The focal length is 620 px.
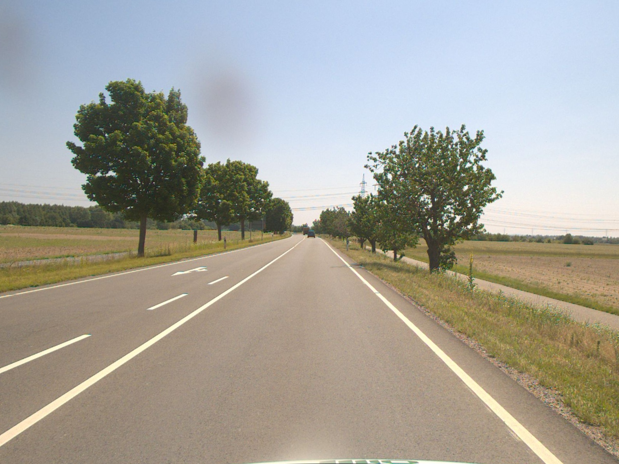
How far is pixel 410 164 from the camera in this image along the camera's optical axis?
101ft

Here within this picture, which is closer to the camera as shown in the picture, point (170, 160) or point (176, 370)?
point (176, 370)

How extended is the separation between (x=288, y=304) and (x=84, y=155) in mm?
25277

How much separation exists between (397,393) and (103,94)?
1305 inches

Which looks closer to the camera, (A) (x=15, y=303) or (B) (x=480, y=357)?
(B) (x=480, y=357)

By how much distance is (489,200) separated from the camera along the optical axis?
2870 centimetres

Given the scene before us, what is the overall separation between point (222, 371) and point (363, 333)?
123 inches

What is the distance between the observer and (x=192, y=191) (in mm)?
36853

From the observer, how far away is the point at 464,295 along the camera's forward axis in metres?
16.3

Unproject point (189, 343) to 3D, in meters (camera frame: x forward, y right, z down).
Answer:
(8.65, -1.65, 1.46)

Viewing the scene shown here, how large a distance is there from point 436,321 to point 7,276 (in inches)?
556

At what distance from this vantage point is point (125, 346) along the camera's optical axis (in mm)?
8332

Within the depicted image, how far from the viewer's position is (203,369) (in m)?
7.05

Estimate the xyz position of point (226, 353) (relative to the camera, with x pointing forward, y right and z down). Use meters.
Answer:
(8.01, -1.06, 1.47)

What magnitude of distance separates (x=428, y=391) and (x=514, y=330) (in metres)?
4.52

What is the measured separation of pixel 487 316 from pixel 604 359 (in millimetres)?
3215

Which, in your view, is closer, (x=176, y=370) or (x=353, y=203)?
(x=176, y=370)

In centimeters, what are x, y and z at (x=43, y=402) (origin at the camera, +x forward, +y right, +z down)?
(567, -237, 145)

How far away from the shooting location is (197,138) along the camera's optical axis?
37.9 meters

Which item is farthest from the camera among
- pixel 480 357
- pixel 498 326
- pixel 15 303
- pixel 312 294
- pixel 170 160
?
pixel 170 160

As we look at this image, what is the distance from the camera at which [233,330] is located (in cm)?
964

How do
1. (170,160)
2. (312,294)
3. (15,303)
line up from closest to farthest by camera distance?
1. (15,303)
2. (312,294)
3. (170,160)

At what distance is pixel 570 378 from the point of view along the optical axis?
21.3ft
